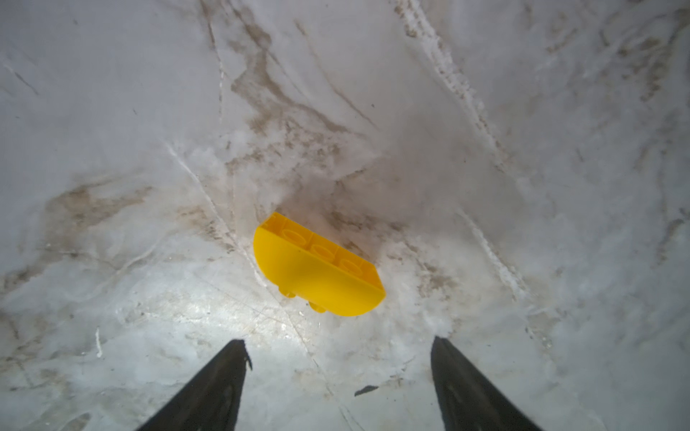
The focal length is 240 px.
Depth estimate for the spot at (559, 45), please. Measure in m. approx. 0.124 meters
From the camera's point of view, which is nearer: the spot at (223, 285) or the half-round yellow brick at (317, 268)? the half-round yellow brick at (317, 268)
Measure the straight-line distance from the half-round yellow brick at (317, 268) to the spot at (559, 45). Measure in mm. approx. 162 millimeters
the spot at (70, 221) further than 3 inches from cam yes
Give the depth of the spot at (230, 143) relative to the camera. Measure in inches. approx. 5.0 inches
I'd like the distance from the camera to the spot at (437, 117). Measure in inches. approx. 5.0 inches
